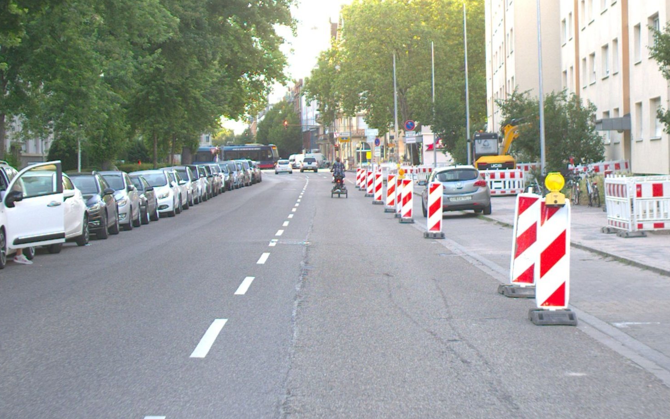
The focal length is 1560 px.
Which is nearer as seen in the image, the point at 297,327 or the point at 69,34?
the point at 297,327

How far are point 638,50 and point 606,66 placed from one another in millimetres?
11825

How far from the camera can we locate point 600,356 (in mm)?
12628

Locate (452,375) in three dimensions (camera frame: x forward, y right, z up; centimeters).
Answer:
(1164, 88, -122)

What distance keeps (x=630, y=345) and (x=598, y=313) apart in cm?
289

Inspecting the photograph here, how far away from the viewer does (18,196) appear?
24.3 meters

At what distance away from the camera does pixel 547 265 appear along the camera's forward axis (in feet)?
59.9

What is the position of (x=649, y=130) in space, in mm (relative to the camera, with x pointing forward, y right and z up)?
(56859, 11453, 2850)

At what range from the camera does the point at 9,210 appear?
23.6 metres

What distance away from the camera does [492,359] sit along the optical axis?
493 inches

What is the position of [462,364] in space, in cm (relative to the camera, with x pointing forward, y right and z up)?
(1218, 99, -119)

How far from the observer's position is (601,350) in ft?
42.7

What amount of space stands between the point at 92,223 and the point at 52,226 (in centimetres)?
542

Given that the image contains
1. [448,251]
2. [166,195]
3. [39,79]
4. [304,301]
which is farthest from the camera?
[39,79]

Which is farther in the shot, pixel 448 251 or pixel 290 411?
pixel 448 251

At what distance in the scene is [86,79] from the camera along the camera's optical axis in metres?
47.2

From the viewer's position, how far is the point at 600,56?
237ft

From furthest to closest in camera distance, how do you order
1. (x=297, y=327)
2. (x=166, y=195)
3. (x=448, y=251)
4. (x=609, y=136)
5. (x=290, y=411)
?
(x=609, y=136), (x=166, y=195), (x=448, y=251), (x=297, y=327), (x=290, y=411)

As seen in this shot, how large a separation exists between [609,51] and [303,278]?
49.7m

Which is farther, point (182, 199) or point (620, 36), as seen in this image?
point (620, 36)

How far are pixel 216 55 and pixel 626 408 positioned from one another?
66506mm

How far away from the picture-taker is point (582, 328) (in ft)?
48.4

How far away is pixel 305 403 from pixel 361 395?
0.50 meters
